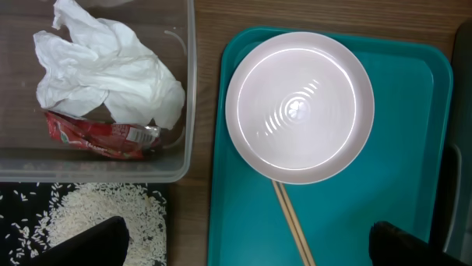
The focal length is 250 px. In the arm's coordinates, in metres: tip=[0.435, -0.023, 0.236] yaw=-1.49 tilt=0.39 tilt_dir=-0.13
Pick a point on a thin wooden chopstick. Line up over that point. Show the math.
Thin wooden chopstick: pixel (298, 235)
Where the gripper would land: (233, 153)
Error right in the image ≈ 0.090 m
Error up in the image ≈ -0.115 m
Image right, in the arm's axes = (cos(yaw), sin(yaw)) = (cos(-1.49), sin(-1.49)) = (0.081, -0.997)
Image up, in the arm's axes = (-sin(yaw), cos(yaw)) = (0.997, 0.081)
Move = error right × image right + error up × image up = 0.090 × (0.081, -0.997) + (-0.115) × (0.997, 0.081) = (-0.107, -0.099) m
Goal = tip + move = (0.435, -0.023) + (-0.107, -0.099) = (0.328, -0.122) m
Distance to move = √((-0.107)² + (-0.099)²) = 0.146 m
Lined up already (within 0.02 m)? 0.146 ≥ 0.02, so no
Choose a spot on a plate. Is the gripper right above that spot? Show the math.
Plate: pixel (300, 101)
Where the gripper would land: (233, 153)
Error right in the image ≈ 0.085 m
Error up in the image ≈ 0.068 m
Image right, in the arm's axes = (cos(yaw), sin(yaw)) = (cos(-1.49), sin(-1.49)) = (0.081, -0.997)
Image up, in the arm's axes = (-sin(yaw), cos(yaw)) = (0.997, 0.081)
Move = error right × image right + error up × image up = 0.085 × (0.081, -0.997) + 0.068 × (0.997, 0.081) = (0.075, -0.079) m
Goal = tip + move = (0.435, -0.023) + (0.075, -0.079) = (0.510, -0.102) m
Distance to move = √(0.075² + (-0.079)²) = 0.109 m
Lined up (within 0.02 m)? 0.109 ≥ 0.02, so no
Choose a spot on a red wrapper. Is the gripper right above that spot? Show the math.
Red wrapper: pixel (118, 140)
Where the gripper would land: (233, 153)
Error right in the image ≈ -0.138 m
Error up in the image ≈ 0.017 m
Image right, in the arm's axes = (cos(yaw), sin(yaw)) = (cos(-1.49), sin(-1.49)) = (0.081, -0.997)
Image up, in the arm's axes = (-sin(yaw), cos(yaw)) = (0.997, 0.081)
Move = error right × image right + error up × image up = -0.138 × (0.081, -0.997) + 0.017 × (0.997, 0.081) = (0.006, 0.139) m
Goal = tip + move = (0.435, -0.023) + (0.006, 0.139) = (0.441, 0.116) m
Distance to move = √(0.006² + 0.139²) = 0.139 m
Lined up (within 0.02 m)? 0.139 ≥ 0.02, so no
